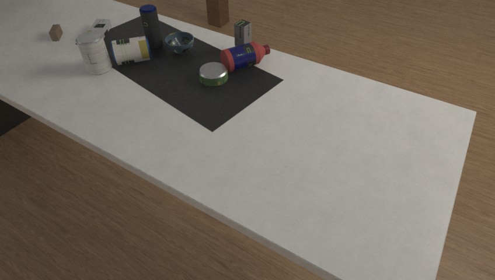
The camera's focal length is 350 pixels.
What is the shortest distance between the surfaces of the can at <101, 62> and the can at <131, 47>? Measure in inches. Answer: 0.5
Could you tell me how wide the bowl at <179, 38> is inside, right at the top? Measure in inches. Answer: 3.5
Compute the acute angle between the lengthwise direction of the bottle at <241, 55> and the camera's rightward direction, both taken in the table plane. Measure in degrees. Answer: 27
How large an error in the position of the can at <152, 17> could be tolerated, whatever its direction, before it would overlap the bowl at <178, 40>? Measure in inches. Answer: 1.0
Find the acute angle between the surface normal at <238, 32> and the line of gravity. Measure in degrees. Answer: 90
